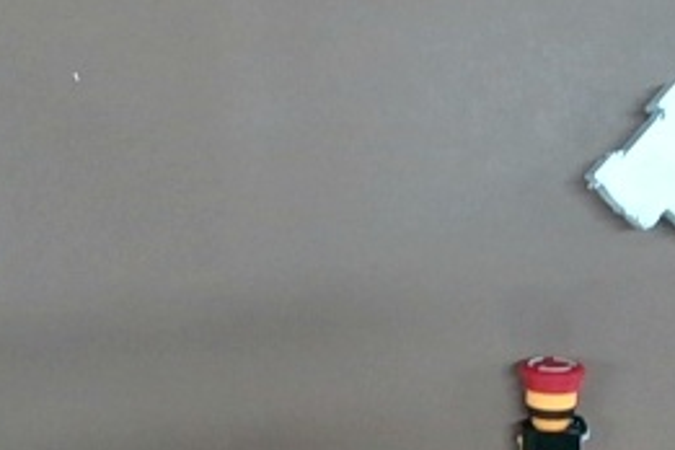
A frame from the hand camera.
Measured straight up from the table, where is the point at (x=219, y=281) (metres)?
It's 0.000 meters up.
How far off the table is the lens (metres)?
It's 0.593 meters up.
